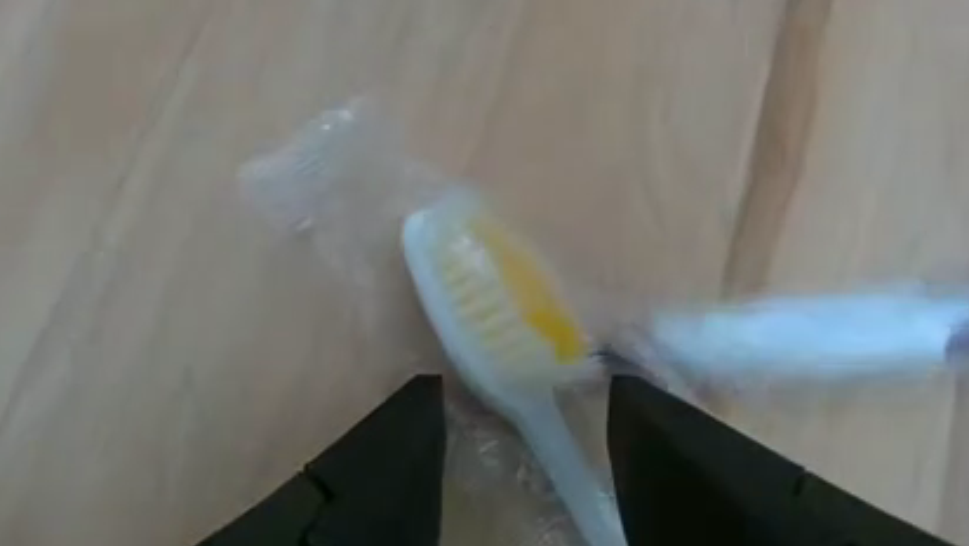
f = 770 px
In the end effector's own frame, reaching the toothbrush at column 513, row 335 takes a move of 1 mm left, 12 mm up and 3 mm back.
